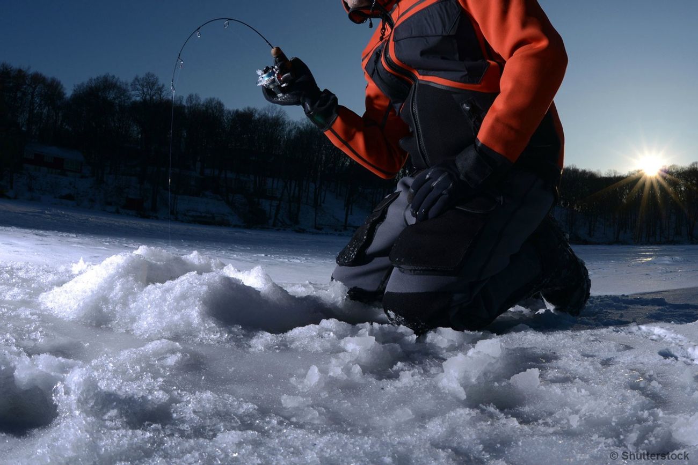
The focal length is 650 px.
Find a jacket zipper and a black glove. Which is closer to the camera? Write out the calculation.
Jacket zipper: at (414, 93), depth ≈ 172.3 cm
Black glove: at (456, 181), depth ≈ 153.9 cm
Depths: 153.9 < 172.3
Answer: black glove
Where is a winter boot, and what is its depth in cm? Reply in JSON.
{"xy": [561, 269], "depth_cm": 173.0}
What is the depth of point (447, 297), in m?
1.508
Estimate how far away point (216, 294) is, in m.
1.460
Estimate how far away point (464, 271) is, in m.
1.515
